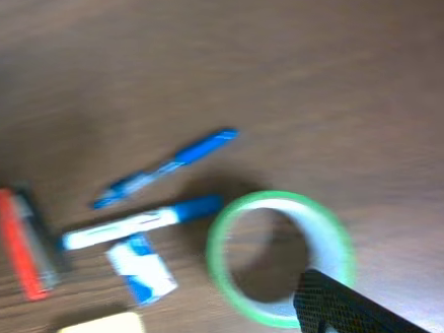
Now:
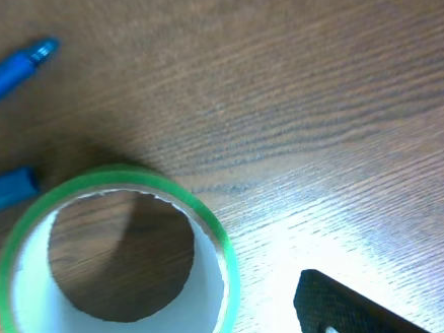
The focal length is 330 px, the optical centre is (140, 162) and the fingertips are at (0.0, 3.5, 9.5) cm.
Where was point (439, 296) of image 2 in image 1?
out of view
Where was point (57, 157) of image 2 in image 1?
[231, 191]
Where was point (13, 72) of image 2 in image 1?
[212, 144]
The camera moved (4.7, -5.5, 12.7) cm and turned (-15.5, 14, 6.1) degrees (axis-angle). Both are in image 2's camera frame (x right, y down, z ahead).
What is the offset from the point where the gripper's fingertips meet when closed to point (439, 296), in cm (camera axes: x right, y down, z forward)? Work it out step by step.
Same point in image 1: out of view, so can't triangulate
Depth by eye ~ 17.9 cm
Right of the camera ~ 16.4 cm
Down from the camera ~ 7.4 cm
From the fingertips = (right, down, depth) - fingertips = (16.4, 7.4, 17.9) - (0.0, 3.5, 9.5) = (16.4, 3.9, 8.4) cm
Would closing now pinch that exact spot? no
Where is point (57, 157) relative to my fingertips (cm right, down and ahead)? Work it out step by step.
Same point in image 1: (231, 191)
Lens distortion: small
Corrected for the turn = (231, 191) rotated by (15.5, -14, -6.1) degrees = (146, 96)
Parallax in x = 146 - 57 = 89 px
Pixels from centre = 146 - 140 = 6 px
Depth = (focal length * move right - pixels from centre * move ahead) / parallax = (330 * 4.7 - 6 * 12.7) / 89 = (1551 - 76.2) / 89 = 1474.8 / 89 = 16.6 cm
Right of the camera = (x - centre x) * depth / focal length = (57 - 140) * 16.6 / 330 = -4.2 cm
Down from the camera = (y - centre y) * depth / focal length = (157 - 162) * 16.6 / 330 = -0.3 cm
From the fingertips = (right, down, depth) - fingertips = (-4.2, -0.3, 16.6) - (0.0, 3.5, 9.5) = (-4.2, -3.8, 7.1) cm
Would closing now pinch that exact spot? no
